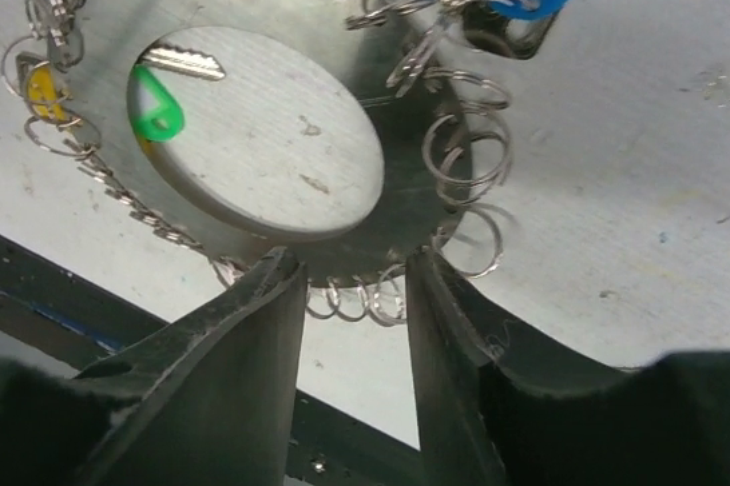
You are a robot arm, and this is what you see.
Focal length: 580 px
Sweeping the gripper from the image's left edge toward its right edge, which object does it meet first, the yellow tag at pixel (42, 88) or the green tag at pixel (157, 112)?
the yellow tag
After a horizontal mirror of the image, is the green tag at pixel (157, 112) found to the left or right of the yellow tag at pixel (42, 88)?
left
